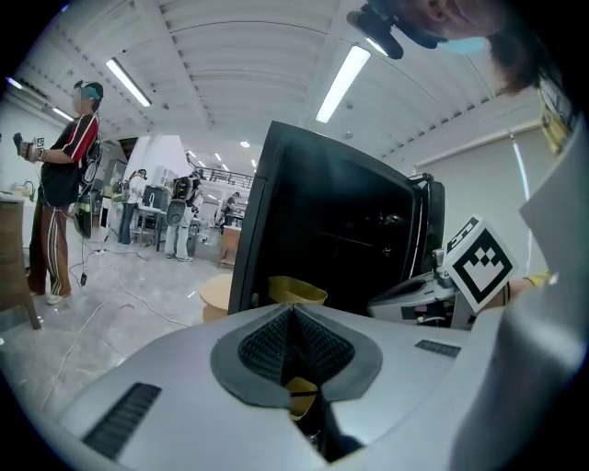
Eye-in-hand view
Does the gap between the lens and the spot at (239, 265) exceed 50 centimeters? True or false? false
